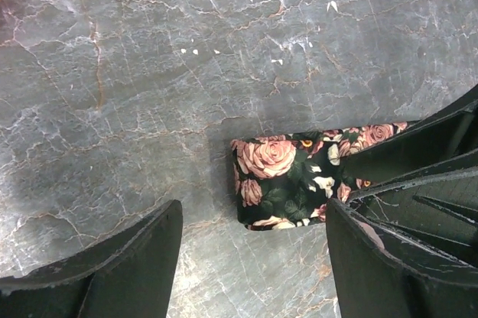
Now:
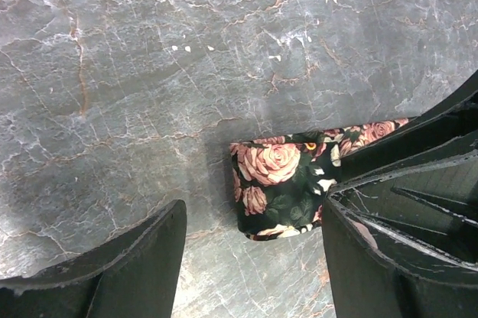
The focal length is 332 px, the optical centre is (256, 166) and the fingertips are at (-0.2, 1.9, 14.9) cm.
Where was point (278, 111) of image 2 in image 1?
[279, 111]
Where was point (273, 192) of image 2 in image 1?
[268, 185]
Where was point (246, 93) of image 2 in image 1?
[249, 94]
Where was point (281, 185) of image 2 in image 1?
[276, 179]
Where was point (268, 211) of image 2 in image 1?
[263, 203]
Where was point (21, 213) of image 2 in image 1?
[41, 196]
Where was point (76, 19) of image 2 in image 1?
[96, 23]
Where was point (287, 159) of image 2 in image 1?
[283, 155]
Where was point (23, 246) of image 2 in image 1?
[42, 226]
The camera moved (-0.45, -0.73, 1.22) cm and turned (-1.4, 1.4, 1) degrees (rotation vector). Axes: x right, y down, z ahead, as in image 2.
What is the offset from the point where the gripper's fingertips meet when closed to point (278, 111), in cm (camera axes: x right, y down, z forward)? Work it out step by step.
Match in image 1: (279, 111)
Lens distortion: small
Corrected for the turn = (279, 111) rotated by (1.4, -1.4, -1) degrees = (270, 102)
Shift in y = 102 - 111 = -9 px, too small to triangulate
Depth ≈ 20.7 cm
Right of the camera = (x - centre x) * depth / focal length = (278 - 256) * 20.7 / 332 = 1.4 cm
Down from the camera = (y - centre y) * depth / focal length = (111 - 166) * 20.7 / 332 = -3.4 cm
From the fingertips = (right, down, depth) - fingertips = (1.4, -3.4, 20.7) - (-0.2, 1.9, 14.9) = (1.6, -5.3, 5.8) cm
Would closing now pinch that exact spot? no
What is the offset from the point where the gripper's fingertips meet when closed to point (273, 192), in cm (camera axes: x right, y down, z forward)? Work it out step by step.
Match in image 1: (268, 185)
Lens distortion: small
Corrected for the turn = (268, 185) rotated by (1.4, -1.4, -1) degrees = (260, 177)
Shift in y = 177 - 192 = -15 px
Pixels from centre = 177 - 166 = 11 px
Depth = (focal length * move down - pixels from centre * move ahead) / shift = (332 * (-0.73) - 11 * 1.22) / (-15) = (-242.36 - 13.42) / (-15) = -255.78 / (-15) = 17.1 cm
Right of the camera = (x - centre x) * depth / focal length = (273 - 256) * 17.1 / 332 = 0.9 cm
Down from the camera = (y - centre y) * depth / focal length = (192 - 166) * 17.1 / 332 = 1.3 cm
From the fingertips = (right, down, depth) - fingertips = (0.9, 1.3, 17.1) - (-0.2, 1.9, 14.9) = (1.1, -0.6, 2.2) cm
Would closing now pinch that exact spot? no
